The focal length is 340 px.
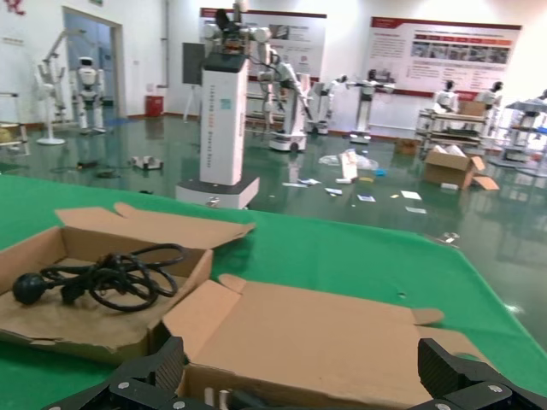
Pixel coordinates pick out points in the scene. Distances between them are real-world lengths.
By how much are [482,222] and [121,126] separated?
20.069 ft

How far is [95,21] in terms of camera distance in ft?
17.836

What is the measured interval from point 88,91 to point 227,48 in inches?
148.17

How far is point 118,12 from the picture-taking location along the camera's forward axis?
5689mm

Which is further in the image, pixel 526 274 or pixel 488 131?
pixel 488 131

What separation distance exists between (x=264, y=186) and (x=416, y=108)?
13.488 feet

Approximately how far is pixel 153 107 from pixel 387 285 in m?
7.010

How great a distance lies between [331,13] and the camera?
20.307 ft

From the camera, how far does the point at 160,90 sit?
682.5 cm

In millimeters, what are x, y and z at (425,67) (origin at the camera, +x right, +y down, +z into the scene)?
(2726, -2533, 6042)

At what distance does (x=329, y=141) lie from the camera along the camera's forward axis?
6.664m

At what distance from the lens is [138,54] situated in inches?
244.02

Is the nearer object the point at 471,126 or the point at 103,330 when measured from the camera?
the point at 103,330

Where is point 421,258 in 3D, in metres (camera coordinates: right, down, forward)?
(0.284, 0.100, 0.647)

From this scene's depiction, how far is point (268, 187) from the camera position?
3.656 m

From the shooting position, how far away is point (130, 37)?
5.988 m

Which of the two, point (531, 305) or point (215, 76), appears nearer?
point (531, 305)

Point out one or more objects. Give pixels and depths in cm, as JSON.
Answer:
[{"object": "lid", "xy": [325, 334], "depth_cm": 37.8}, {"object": "wide box", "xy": [51, 325], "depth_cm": 38.4}]
